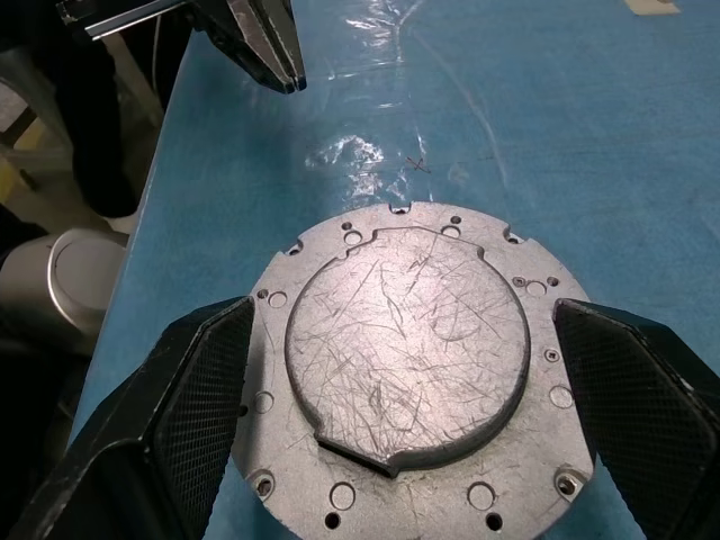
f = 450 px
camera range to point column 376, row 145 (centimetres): 21.7
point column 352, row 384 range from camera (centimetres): 9.2
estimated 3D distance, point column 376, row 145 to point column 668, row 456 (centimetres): 17.9
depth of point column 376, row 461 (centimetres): 8.2
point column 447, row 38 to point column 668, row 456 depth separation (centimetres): 20.2
